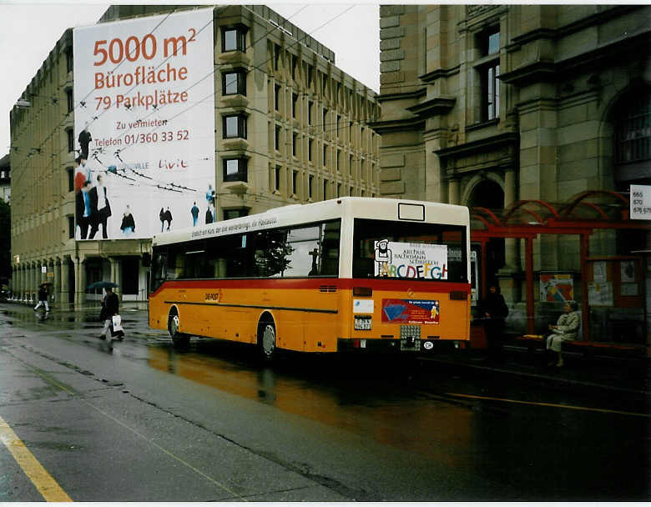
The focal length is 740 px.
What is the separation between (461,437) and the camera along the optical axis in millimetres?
7449

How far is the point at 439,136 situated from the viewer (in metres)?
24.7

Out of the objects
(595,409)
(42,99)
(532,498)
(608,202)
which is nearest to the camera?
(532,498)

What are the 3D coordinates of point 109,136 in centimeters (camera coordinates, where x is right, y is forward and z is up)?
(-1646, 5634, 895)

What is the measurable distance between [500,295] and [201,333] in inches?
272

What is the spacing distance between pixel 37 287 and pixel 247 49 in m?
35.2

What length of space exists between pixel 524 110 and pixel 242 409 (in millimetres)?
14688

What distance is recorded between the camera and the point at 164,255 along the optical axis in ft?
64.8

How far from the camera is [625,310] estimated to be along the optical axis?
1537cm

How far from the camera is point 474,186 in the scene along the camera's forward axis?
23922 mm

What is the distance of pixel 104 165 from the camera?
56.8 m

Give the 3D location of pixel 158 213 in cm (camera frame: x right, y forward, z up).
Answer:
(-1249, 5512, 296)

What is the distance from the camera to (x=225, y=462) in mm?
6352

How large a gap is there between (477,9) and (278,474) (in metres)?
20.3

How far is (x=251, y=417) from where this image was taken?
854 cm

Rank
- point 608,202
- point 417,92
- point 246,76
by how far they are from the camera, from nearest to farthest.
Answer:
point 608,202
point 417,92
point 246,76

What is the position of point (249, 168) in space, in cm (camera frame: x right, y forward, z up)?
(-546, 5341, 613)

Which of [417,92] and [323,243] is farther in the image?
[417,92]

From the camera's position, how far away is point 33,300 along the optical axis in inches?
2596

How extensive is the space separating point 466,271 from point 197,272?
7.28 meters

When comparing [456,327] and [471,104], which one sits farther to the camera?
[471,104]

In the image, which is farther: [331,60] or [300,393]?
[331,60]

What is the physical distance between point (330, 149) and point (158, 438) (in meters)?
58.3
